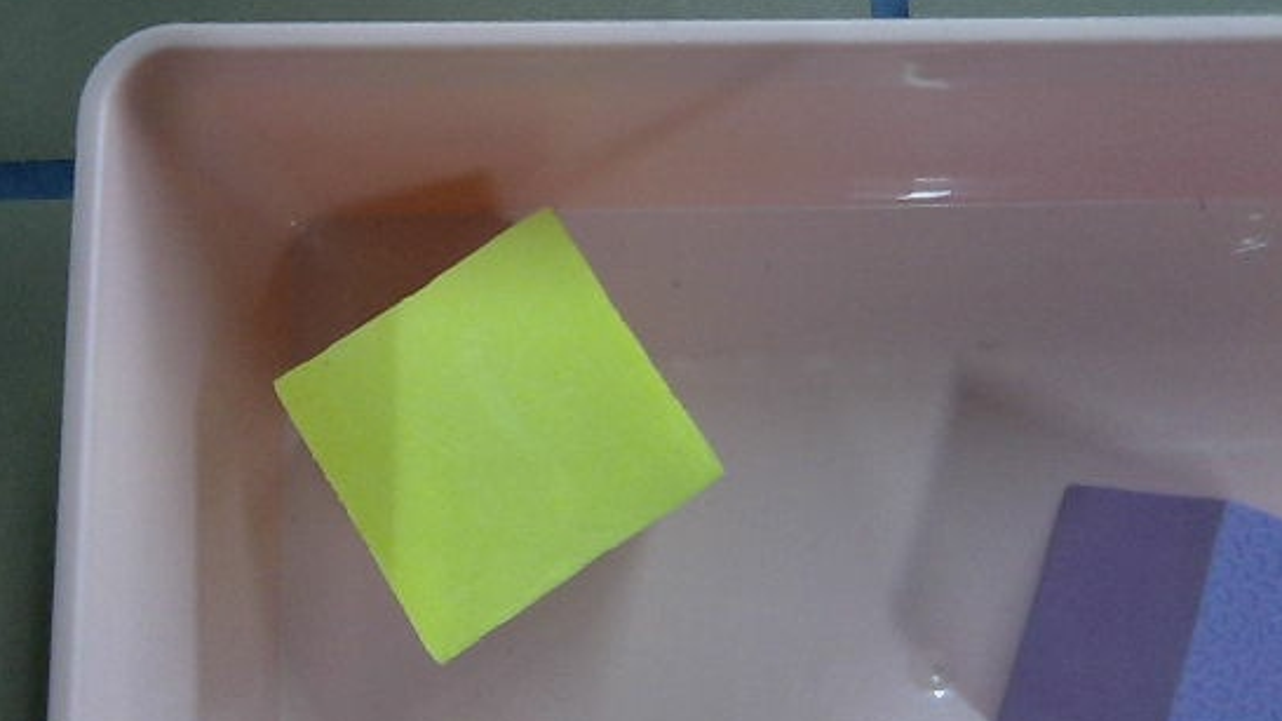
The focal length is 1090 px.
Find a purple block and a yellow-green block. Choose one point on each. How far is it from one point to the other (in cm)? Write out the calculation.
Purple block: pixel (1161, 651), depth ≈ 20.7 cm
Yellow-green block: pixel (494, 428), depth ≈ 20.6 cm
Offset in the image plane ≈ 13.4 cm
Depth offset = 20.7 − 20.6 = 0.1 cm
Total distance = √(offset in the image plane² + depth offset²) = √(13.4² + 0.1²) = 13.4 cm
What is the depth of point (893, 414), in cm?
26.6
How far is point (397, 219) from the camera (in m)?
0.272
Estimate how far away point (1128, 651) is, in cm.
21.6
